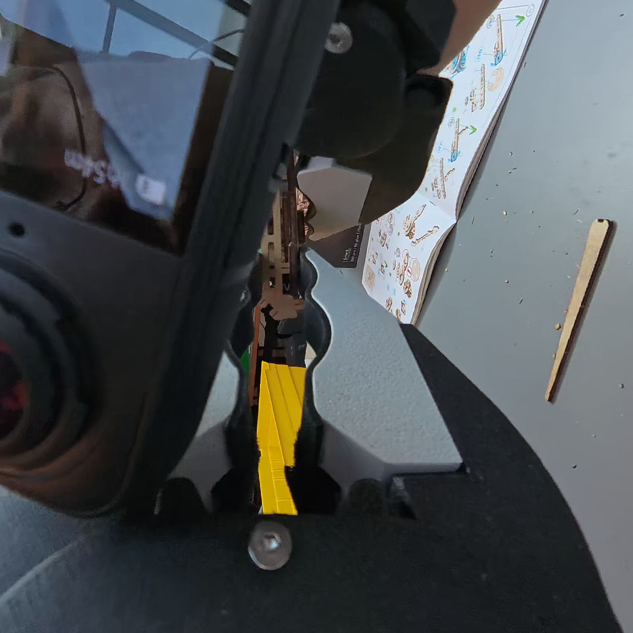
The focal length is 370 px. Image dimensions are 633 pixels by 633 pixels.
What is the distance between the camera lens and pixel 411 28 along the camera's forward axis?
0.061 metres

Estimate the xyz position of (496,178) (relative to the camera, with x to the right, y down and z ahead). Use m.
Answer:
(0.127, -0.100, 0.271)

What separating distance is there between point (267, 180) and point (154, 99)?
17 mm

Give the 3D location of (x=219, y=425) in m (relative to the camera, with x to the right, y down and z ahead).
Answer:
(-0.019, 0.021, 0.070)

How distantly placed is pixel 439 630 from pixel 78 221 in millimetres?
65

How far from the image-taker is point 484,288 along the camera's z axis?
0.930ft

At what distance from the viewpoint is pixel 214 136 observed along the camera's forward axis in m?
0.043

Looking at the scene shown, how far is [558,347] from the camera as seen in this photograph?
0.224m

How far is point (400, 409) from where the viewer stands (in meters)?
0.077

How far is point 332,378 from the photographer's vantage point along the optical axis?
3.24 inches

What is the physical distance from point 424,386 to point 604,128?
20.4 centimetres

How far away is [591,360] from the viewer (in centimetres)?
21.0

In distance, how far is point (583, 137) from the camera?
0.209 metres

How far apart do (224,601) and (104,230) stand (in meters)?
0.048

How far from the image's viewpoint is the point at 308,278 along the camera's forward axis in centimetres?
11.9

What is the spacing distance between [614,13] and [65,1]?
264 millimetres

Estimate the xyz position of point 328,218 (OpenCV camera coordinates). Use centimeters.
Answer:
(0.4, -4.1, 15.0)
